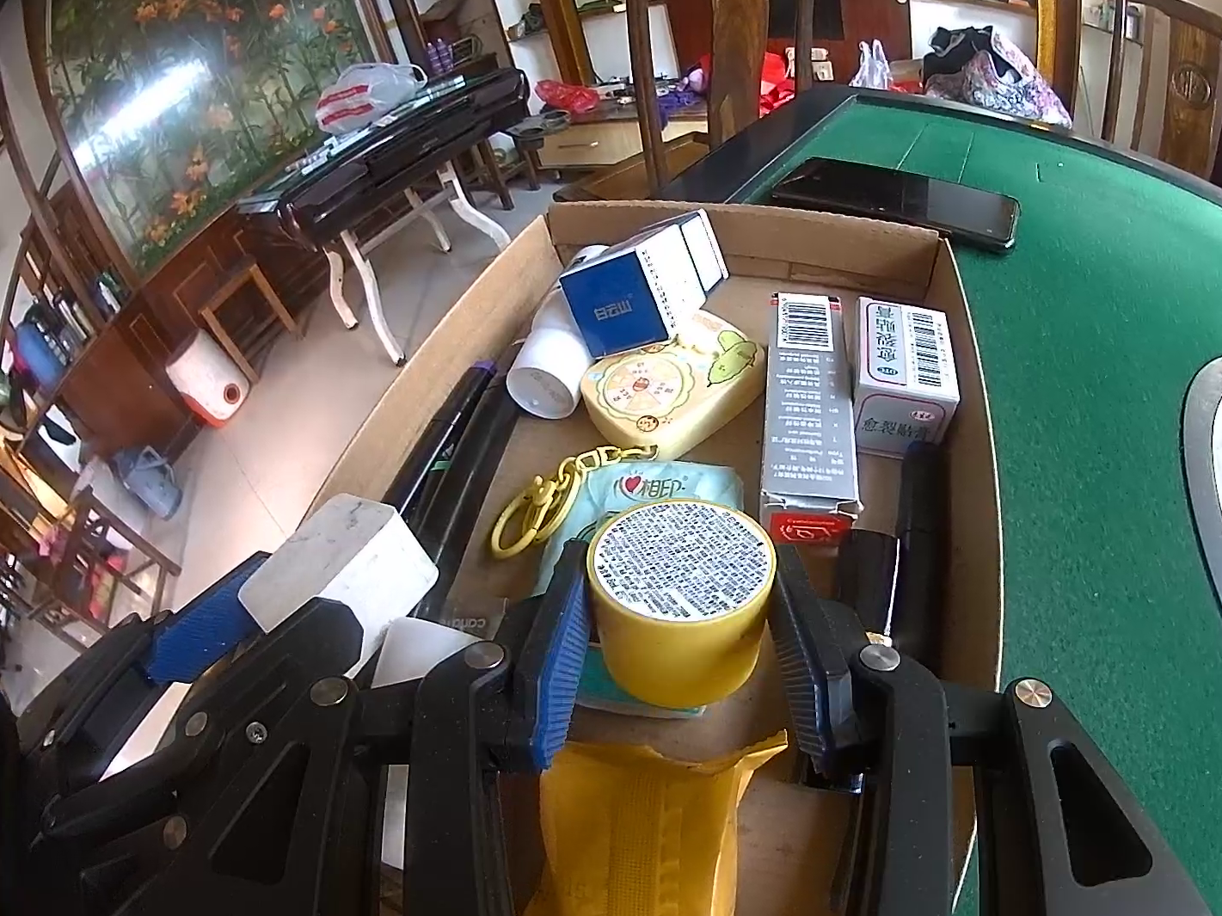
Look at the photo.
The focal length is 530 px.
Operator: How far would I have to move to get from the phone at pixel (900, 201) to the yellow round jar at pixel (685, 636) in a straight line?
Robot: 292 millimetres
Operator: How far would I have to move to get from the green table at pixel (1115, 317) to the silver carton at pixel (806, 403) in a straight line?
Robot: 203 millimetres
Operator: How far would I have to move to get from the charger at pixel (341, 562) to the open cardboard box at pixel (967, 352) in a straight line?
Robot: 197 millimetres
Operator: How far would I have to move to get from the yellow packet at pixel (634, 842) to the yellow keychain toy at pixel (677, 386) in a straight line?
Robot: 137 millimetres
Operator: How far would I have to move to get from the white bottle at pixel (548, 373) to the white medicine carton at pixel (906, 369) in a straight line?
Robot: 119 millimetres
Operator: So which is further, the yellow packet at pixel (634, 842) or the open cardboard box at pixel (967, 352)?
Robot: the open cardboard box
